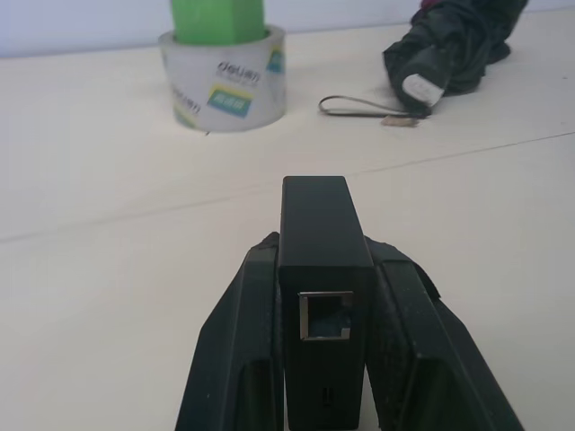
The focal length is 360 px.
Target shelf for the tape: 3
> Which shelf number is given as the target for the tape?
The target shelf for the tape is 3.
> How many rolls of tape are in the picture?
There is one roll of tape.
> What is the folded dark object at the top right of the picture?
A folded umbrella
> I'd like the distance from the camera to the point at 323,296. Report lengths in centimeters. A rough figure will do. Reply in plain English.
Along the camera's viewing axis, the point at 323,296 is 7 cm out.
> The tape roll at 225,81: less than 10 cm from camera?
no
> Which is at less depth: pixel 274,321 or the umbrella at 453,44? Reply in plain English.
In the comparison between pixel 274,321 and the umbrella at 453,44, the closer to the camera is pixel 274,321.
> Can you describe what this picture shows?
A black gripper with a dark block-shaped piece at its center is over a pale surface, with a roll of tape around a green object and a folded dark umbrella behind it.
